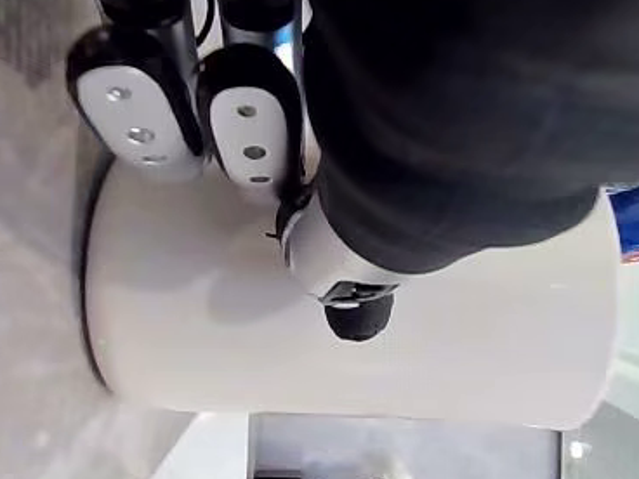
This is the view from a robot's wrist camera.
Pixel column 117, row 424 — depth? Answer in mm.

approximately 178 mm

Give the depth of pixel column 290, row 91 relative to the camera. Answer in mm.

approximately 90 mm

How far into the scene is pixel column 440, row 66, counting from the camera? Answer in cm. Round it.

approximately 5 cm

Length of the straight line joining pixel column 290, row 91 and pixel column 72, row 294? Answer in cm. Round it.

approximately 9 cm

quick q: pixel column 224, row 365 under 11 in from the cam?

yep

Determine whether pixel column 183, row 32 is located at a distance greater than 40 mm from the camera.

yep

